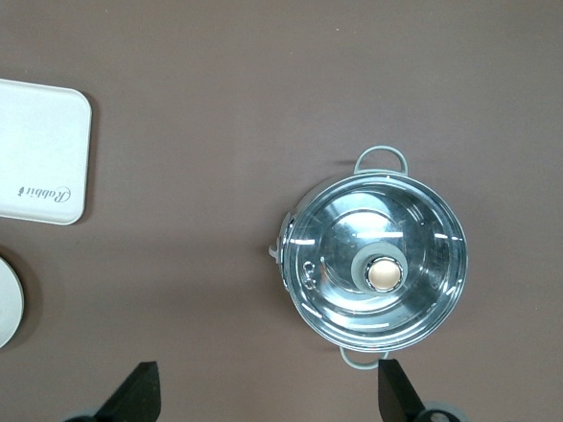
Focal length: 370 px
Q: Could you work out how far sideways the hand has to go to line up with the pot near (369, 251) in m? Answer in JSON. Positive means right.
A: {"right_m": 0.106}
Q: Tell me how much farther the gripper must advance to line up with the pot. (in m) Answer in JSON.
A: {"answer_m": 0.291}
